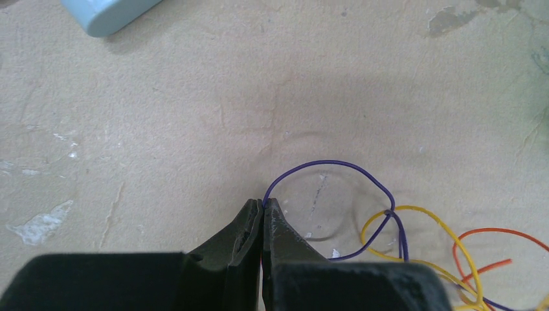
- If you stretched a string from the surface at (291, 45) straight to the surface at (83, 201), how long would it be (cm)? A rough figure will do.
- 13 cm
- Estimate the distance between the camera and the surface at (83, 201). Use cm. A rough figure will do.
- 14 cm
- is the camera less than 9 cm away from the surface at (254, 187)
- no
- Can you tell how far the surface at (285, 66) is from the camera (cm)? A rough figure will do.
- 15 cm
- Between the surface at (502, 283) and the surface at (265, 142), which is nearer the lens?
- the surface at (265, 142)
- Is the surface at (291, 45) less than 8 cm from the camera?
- no
